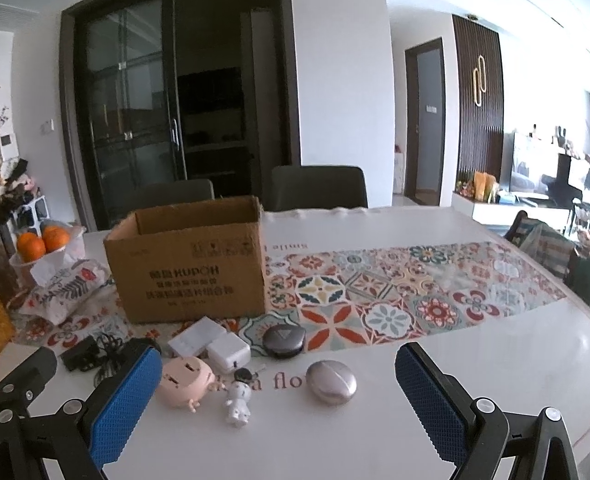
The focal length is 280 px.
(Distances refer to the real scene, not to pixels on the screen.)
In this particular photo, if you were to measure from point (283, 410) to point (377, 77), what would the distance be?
1.754 metres

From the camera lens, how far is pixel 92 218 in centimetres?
166.3

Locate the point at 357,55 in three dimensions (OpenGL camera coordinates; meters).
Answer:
(0.387, 1.100, -1.401)

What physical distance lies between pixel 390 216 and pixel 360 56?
1178mm

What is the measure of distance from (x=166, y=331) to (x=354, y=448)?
31.6 cm

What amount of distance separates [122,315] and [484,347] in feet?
1.943

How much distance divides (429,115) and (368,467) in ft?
13.216

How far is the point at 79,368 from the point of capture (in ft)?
0.960

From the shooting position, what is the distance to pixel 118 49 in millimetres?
1279

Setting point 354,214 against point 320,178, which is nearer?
point 354,214

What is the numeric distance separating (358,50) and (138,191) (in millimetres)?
1426

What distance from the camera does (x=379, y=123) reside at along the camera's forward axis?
1582 millimetres

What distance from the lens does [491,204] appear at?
223.9cm

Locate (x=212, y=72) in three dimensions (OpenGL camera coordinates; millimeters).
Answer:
(-528, 1139, -1614)

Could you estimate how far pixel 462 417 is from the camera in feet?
0.191

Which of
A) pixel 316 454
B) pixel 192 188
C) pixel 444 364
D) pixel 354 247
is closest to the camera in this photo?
pixel 316 454

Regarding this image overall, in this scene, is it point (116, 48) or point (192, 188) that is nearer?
point (192, 188)

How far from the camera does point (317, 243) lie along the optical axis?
66.5 centimetres

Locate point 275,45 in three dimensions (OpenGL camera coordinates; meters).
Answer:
(-0.102, 1.262, -1.518)

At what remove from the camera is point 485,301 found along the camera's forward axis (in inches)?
16.74

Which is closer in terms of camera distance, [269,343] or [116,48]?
[269,343]

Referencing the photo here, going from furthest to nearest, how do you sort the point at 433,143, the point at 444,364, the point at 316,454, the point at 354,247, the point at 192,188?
the point at 433,143 > the point at 192,188 > the point at 354,247 > the point at 444,364 > the point at 316,454

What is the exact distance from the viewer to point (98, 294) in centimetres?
47.7
